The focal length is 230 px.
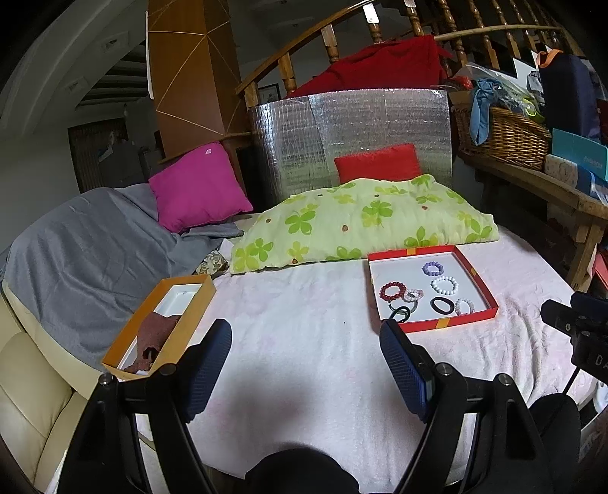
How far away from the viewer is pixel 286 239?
684mm

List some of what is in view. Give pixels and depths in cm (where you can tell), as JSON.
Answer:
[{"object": "orange box", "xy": [125, 342], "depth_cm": 43.6}, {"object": "brown cloth", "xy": [151, 342], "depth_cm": 40.6}, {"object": "red tray", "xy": [448, 322], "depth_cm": 37.1}, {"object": "cream sofa", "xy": [30, 399]}, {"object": "grey blanket", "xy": [95, 243]}]

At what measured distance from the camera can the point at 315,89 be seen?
917mm

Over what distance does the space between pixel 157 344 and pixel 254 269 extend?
370mm

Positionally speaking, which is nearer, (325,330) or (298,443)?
(298,443)

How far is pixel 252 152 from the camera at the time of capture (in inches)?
44.52

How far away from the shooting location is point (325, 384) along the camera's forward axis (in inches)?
13.73

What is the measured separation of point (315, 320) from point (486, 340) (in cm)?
35.8

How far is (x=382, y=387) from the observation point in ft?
1.053

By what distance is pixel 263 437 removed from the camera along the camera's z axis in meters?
0.279

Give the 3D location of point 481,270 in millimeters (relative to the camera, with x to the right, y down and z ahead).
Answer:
(477, 28, 493)

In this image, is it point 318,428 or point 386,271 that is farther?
point 386,271

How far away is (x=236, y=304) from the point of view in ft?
1.911

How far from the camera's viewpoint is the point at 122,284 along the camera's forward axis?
0.538m

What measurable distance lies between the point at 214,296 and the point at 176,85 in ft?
3.391

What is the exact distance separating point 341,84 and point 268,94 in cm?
362.7

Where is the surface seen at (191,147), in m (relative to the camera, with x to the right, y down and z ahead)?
(-0.543, -0.544, 0.934)

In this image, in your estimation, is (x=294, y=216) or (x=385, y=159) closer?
(x=294, y=216)
